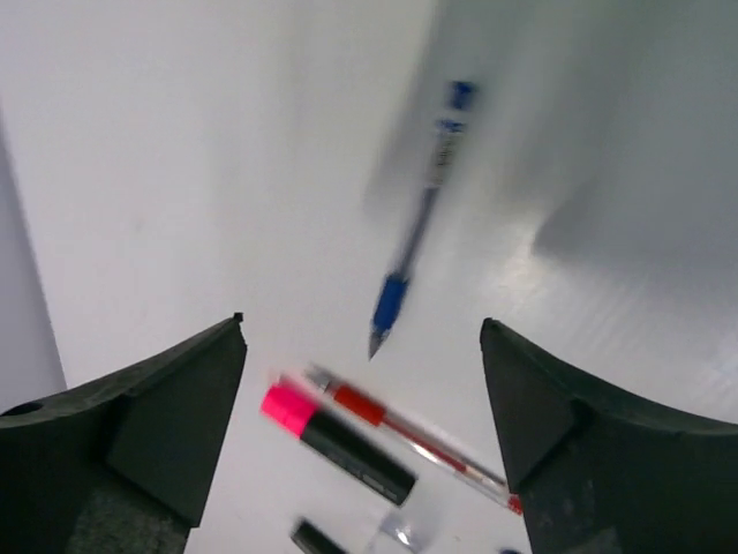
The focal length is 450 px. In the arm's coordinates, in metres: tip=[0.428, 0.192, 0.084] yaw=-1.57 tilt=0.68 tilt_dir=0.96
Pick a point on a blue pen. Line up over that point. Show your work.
Blue pen: at (418, 237)
Spot straight below the gripper: (443, 263)
Error right in the image ≈ -0.012 m
Error up in the image ≈ 0.009 m
Image right, in the arm's axes = (cos(yaw), sin(yaw)) = (cos(-1.57), sin(-1.57)) = (0.001, -1.000)
Image up, in the arm's axes = (-sin(yaw), cos(yaw)) = (1.000, 0.001)
Move = error right · image right + error up · image up = -0.012 · (0.001, -1.000) + 0.009 · (1.000, 0.001) = (0.009, 0.012) m
New position = tip + move = (0.428, 0.192) + (0.009, 0.012) = (0.437, 0.204) m
Distance to move = √(0.009² + 0.012²) = 0.015 m
Lined up already (within 0.02 m)? 0.015 < 0.02, so yes
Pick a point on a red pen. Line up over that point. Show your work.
Red pen: at (409, 436)
Spot straight below the gripper: (443, 263)
Error right in the image ≈ -0.010 m
Error up in the image ≈ -0.108 m
Image right, in the arm's axes = (cos(yaw), sin(yaw)) = (cos(-1.57), sin(-1.57)) = (0.001, -1.000)
Image up, in the arm's axes = (-sin(yaw), cos(yaw)) = (1.000, 0.001)
Move = error right · image right + error up · image up = -0.010 · (0.001, -1.000) + (-0.108) · (1.000, 0.001) = (-0.108, 0.010) m
New position = tip + move = (0.428, 0.192) + (-0.108, 0.010) = (0.320, 0.202) m
Distance to move = √((-0.108)² + 0.010²) = 0.108 m
Lined up already (within 0.02 m)? 0.108 ≥ 0.02, so no
